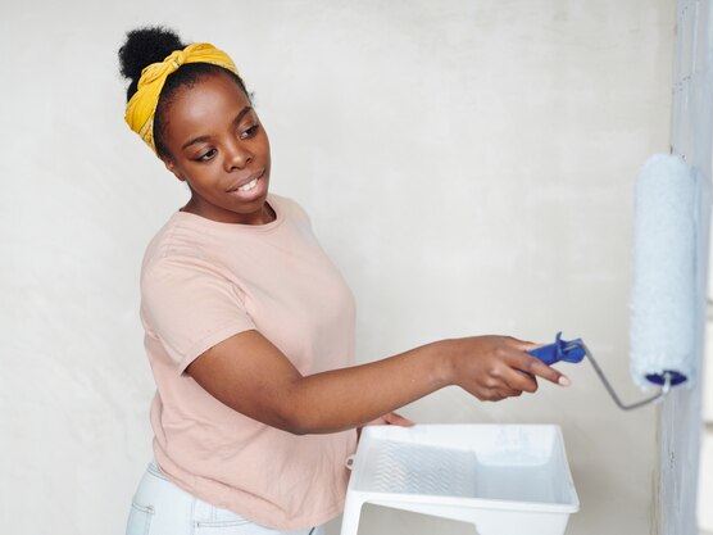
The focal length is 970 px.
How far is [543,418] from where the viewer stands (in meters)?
2.09

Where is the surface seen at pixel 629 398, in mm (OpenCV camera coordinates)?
(565, 271, 2004)

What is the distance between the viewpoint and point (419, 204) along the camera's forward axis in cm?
208

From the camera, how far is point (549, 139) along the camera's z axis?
1.99m

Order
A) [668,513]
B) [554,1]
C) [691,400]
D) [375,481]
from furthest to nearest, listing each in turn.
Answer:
[554,1] > [375,481] > [668,513] > [691,400]

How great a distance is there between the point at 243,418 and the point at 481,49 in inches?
39.0

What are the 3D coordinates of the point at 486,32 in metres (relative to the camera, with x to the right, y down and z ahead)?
(0.27, -0.49, 2.01)

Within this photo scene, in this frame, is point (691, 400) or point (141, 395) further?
point (141, 395)

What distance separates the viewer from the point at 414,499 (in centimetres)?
130

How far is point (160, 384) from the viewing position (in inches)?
57.4

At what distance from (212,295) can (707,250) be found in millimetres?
715

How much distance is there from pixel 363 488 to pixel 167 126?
1.94ft

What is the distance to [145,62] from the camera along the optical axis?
57.6 inches

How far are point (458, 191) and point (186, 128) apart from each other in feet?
2.69

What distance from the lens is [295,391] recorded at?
118 cm

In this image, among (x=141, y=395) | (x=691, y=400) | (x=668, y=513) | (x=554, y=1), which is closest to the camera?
(x=691, y=400)

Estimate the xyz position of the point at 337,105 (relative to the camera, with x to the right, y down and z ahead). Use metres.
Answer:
(-0.04, -0.35, 2.10)

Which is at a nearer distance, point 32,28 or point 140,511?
point 140,511

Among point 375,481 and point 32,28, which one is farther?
point 32,28

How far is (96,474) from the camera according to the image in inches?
93.6

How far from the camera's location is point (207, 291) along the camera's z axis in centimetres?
130

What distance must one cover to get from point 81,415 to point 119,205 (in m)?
0.53

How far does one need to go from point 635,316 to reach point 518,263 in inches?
48.0
